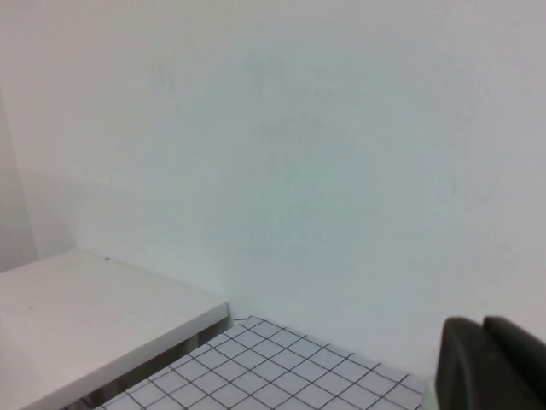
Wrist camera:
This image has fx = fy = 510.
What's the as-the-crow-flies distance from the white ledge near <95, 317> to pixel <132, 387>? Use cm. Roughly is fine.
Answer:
19 centimeters
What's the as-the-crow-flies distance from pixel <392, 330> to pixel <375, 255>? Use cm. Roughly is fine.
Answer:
11 centimeters
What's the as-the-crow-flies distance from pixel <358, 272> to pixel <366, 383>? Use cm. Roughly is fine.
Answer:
14 centimeters
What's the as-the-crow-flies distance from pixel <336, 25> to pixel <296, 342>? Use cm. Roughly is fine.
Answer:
45 centimeters
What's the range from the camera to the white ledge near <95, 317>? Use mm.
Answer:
877 millimeters
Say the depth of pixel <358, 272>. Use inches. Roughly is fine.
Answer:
27 inches
